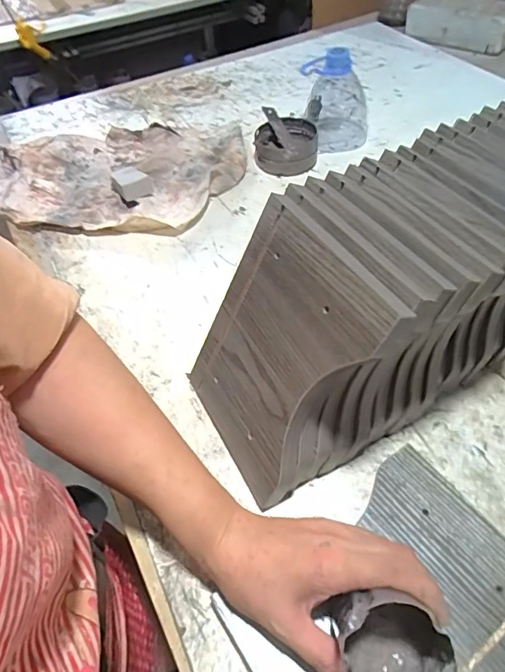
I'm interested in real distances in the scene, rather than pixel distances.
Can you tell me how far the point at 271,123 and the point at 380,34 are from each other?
562 millimetres

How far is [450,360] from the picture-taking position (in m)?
0.39

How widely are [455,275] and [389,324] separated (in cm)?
5.6

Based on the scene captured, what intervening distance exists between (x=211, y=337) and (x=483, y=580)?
0.27m

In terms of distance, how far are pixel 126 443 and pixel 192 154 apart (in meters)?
0.54

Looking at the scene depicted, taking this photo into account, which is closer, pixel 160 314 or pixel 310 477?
pixel 310 477

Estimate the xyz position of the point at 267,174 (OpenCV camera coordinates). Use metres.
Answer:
(0.022, -0.237, 0.689)

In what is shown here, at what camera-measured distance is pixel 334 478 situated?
38.3 centimetres

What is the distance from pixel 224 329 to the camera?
1.309 ft

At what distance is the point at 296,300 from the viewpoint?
327mm

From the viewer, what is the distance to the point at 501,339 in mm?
427

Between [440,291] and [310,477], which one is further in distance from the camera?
[310,477]

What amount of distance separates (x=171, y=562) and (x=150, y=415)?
0.379 feet

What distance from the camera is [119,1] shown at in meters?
1.55

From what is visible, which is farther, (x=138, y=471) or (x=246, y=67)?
(x=246, y=67)

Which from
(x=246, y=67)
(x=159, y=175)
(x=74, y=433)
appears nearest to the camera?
(x=74, y=433)

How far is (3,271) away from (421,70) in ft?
3.02

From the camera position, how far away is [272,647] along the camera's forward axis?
0.30 meters

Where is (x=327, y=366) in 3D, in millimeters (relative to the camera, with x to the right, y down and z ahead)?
(49, 20, 303)

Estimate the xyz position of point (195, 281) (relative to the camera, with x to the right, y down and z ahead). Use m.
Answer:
(-0.067, -0.065, 0.551)

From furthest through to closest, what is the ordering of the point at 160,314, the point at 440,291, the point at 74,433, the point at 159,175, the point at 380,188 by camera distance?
1. the point at 159,175
2. the point at 160,314
3. the point at 380,188
4. the point at 74,433
5. the point at 440,291

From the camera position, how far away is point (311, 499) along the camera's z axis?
37.4 cm

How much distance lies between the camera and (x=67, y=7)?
155.4 cm
